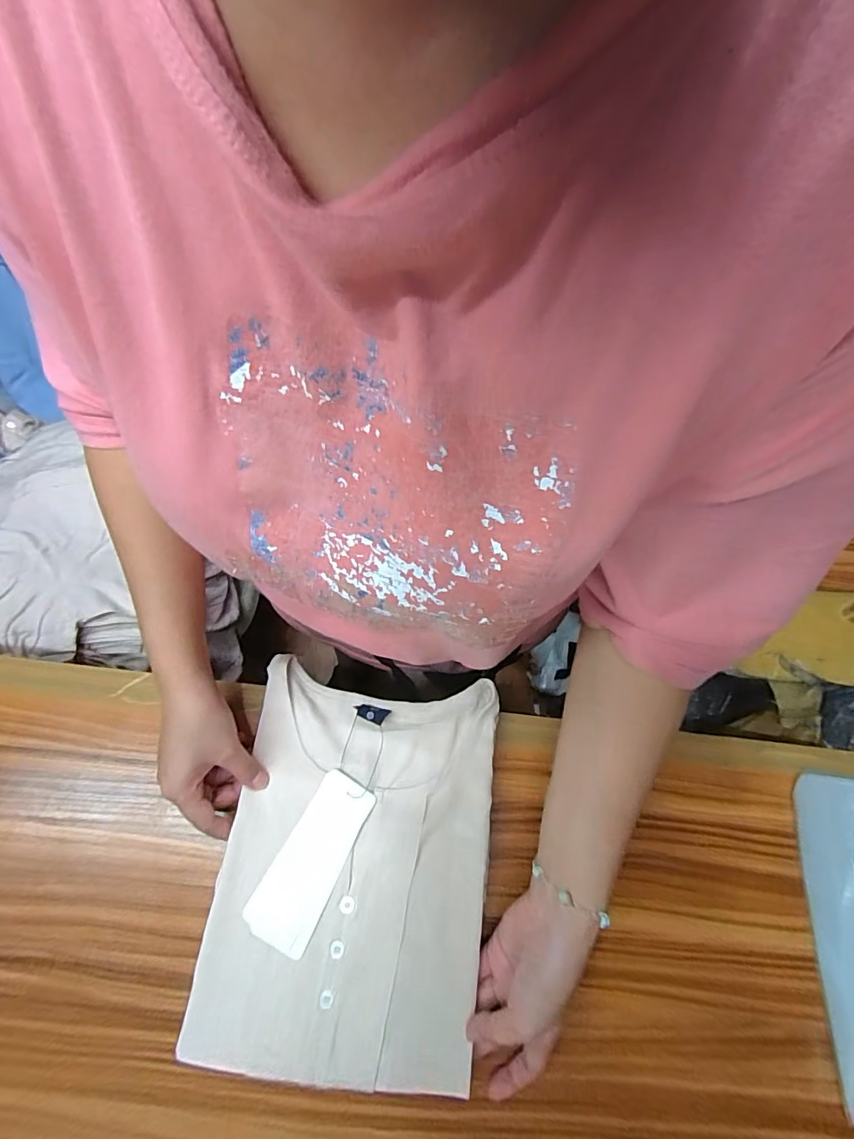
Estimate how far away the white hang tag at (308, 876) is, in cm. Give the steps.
Endpoints: (359, 785), (266, 945)
Actual span ≈ 14.5 cm
Span in the image = √((359 − 266)² + (945 − 785)²) = 185 px
Focal length ≈ 470 px
Depth = focal length × actual span / span in the image = 470 × 14.5 / 185 = 36.8 cm
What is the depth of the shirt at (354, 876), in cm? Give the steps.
Endpoints: (291, 656), (244, 1077)
Actual span ≈ 33.9 cm
Span in the image = √((291 − 244)² + (1077 − 656)²) = 424 px
Depth = focal length × actual span / span in the image = 470 × 33.9 / 424 = 37.6 cm
